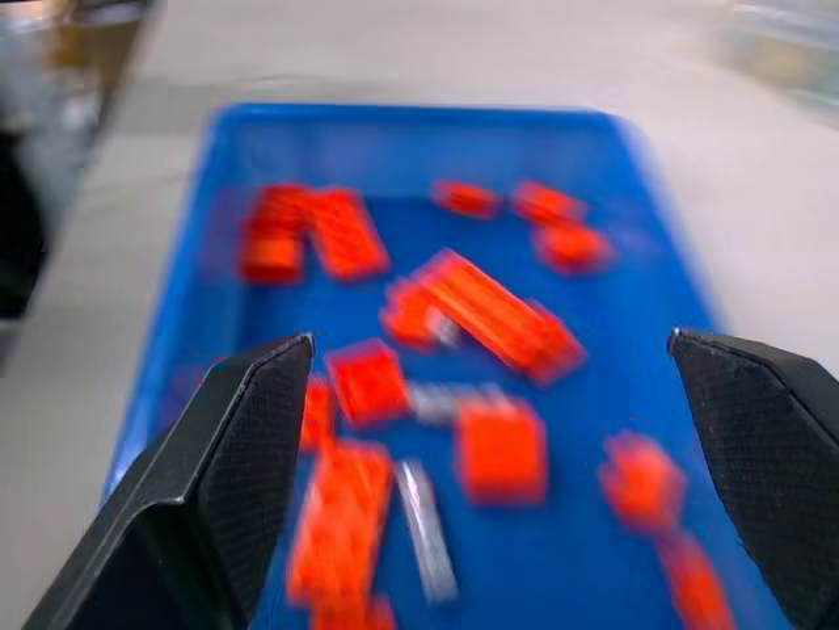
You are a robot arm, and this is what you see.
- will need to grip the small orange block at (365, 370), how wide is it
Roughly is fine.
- Something like 3 centimeters.
